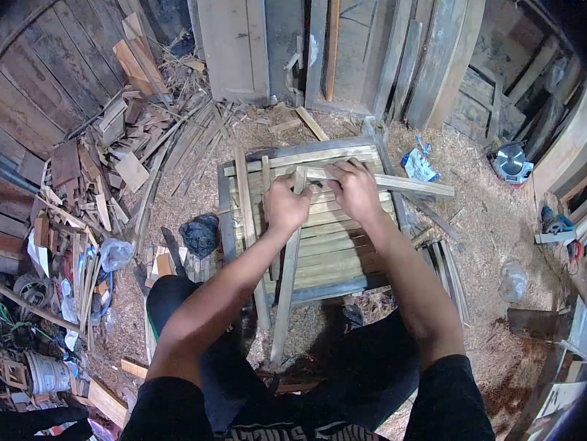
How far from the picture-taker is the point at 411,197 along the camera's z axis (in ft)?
2.589

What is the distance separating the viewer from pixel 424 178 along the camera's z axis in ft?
2.693

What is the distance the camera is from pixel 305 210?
1.286ft

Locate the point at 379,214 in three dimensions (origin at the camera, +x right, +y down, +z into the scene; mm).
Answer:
(158, -12, 393)

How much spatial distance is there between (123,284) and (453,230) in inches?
59.19

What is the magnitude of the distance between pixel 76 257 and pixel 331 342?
1.328m

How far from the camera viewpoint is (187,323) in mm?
262

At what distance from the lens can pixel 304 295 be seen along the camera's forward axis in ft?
1.407

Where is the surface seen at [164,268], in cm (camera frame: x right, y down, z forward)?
(-51.1, 18.9, 77.5)

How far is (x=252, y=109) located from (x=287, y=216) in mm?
840

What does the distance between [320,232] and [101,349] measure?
1.294m

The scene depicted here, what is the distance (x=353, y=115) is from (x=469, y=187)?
0.629 meters

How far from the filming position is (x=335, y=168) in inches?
16.78

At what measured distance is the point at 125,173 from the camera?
0.921 m

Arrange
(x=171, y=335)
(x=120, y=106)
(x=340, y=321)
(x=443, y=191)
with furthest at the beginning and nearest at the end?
1. (x=120, y=106)
2. (x=340, y=321)
3. (x=443, y=191)
4. (x=171, y=335)

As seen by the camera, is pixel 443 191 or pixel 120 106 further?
pixel 120 106

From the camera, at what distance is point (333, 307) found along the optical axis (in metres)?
0.725

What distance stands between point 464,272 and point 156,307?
40.14 inches

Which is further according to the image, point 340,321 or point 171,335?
point 340,321

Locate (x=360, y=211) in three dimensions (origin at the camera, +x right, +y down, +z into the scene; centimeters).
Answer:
(12.0, -1.6, 39.1)

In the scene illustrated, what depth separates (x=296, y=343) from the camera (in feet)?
2.263

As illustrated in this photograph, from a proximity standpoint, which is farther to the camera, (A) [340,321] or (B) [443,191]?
(A) [340,321]

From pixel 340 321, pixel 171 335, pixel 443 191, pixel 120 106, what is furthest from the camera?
pixel 120 106
